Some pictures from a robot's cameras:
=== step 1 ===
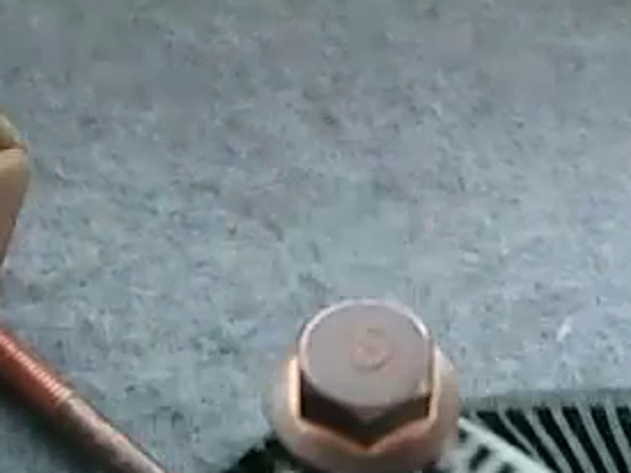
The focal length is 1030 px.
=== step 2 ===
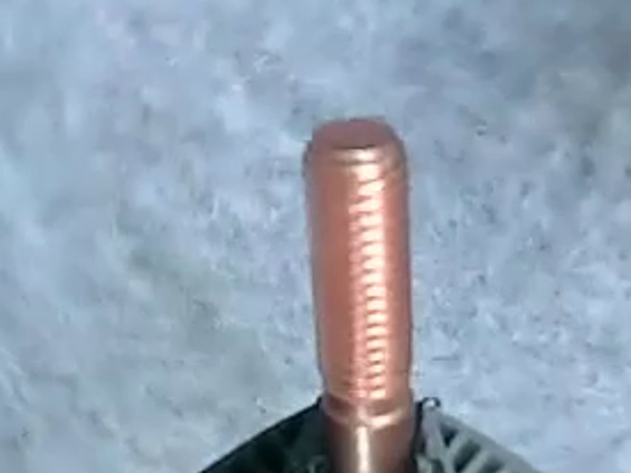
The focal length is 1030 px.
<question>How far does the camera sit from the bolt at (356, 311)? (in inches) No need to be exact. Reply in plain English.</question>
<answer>Looking through the camera, the bolt at (356, 311) is about 4 in away.</answer>
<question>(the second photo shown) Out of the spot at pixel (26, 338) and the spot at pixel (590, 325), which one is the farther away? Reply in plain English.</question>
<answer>Looking at the spot at pixel (26, 338) and the spot at pixel (590, 325), the one further back is the spot at pixel (26, 338).</answer>
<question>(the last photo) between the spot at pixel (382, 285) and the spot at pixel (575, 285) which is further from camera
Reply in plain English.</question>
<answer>Looking at the spot at pixel (382, 285) and the spot at pixel (575, 285), the one further back is the spot at pixel (575, 285).</answer>
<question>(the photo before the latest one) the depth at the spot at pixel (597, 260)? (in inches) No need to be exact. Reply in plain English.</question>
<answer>Looking through the camera, the spot at pixel (597, 260) is about 15 in away.</answer>
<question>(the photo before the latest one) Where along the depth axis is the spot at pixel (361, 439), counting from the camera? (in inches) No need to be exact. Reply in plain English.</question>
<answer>The spot at pixel (361, 439) has a depth from the camera of 4 in.</answer>
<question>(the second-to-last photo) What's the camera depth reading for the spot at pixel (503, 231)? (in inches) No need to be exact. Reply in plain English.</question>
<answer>The photo places the spot at pixel (503, 231) at a depth of 14 in.</answer>
